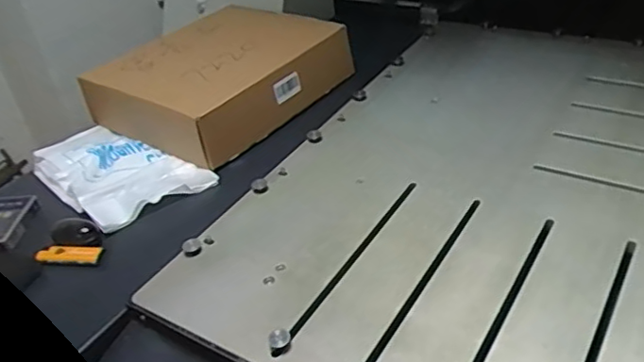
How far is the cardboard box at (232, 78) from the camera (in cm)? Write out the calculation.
Edges: (118, 133), (345, 26)
Real span across the line of sight ≈ 38.5 cm
Span in the image = √((345 - 118)² + (133 - 26)²) = 251 px
Focal length ≈ 600 px
Depth = focal length × real span / span in the image = 600 × 38.5 / 251 = 92.0 cm
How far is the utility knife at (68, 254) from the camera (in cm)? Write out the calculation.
Edges: (35, 254), (100, 256)
Real span across the line of sight ≈ 7.4 cm
Span in the image = √((100 - 35)² + (256 - 254)²) = 65 px
Depth = focal length × real span / span in the image = 600 × 7.4 / 65 = 68.3 cm
